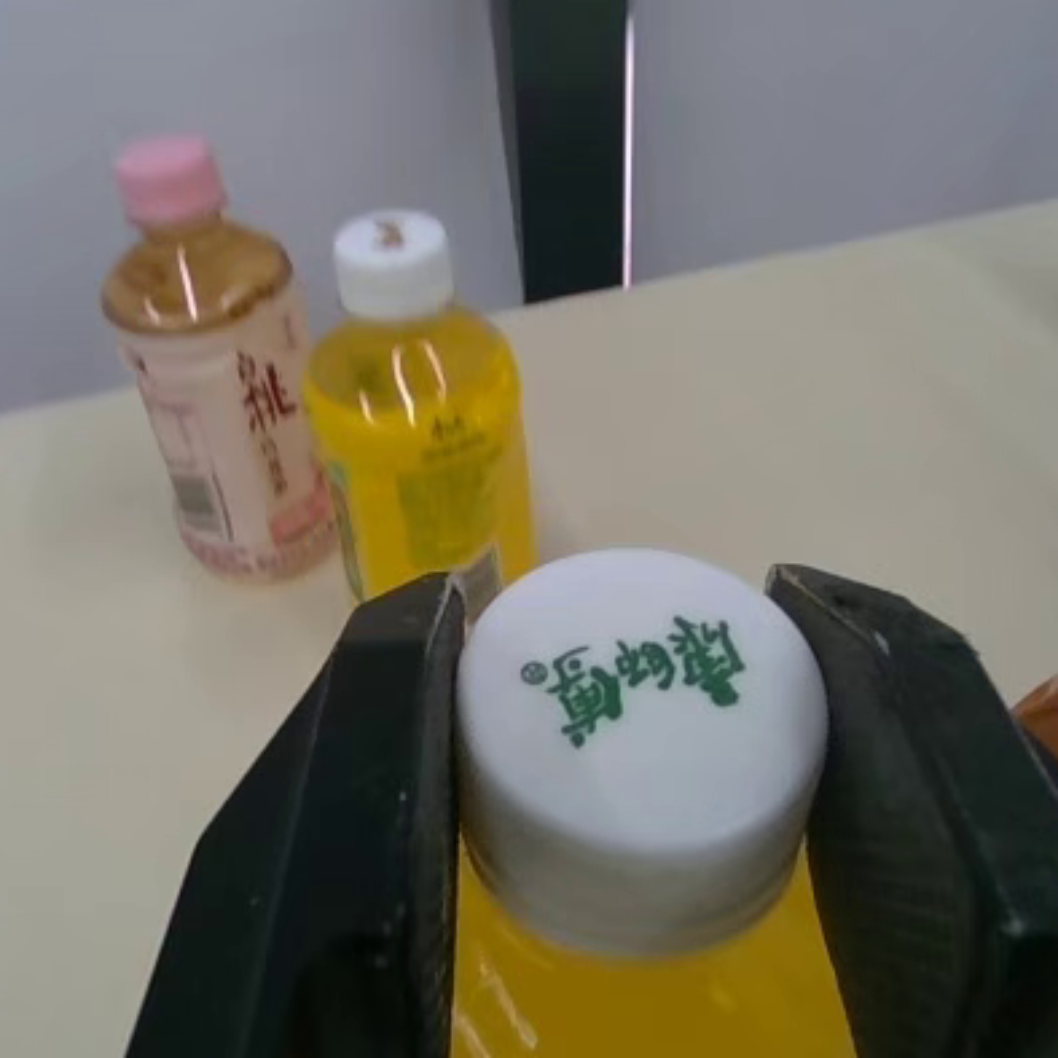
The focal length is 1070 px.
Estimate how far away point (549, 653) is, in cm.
8.6
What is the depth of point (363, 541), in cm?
30.4
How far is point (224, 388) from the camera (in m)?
0.335
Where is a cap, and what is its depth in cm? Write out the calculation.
Position in the image: (640, 694)
Endpoints: (641, 551), (641, 954)
Apparent size = 954 - 551 = 403 px
Actual size: about 3.3 cm
Depth = focal length * actual size / apparent size = 1070 * 3.3 / 403 = 8.8 cm
